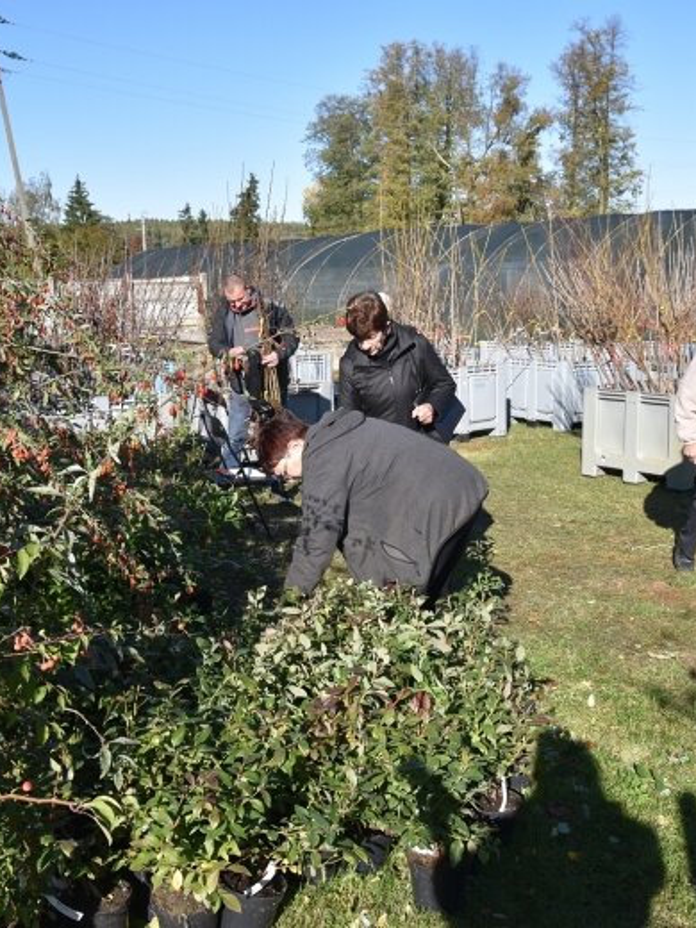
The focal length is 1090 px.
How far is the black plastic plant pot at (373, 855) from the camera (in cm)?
312.9
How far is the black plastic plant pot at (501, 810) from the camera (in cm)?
329.3
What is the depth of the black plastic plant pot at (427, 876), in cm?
307.0
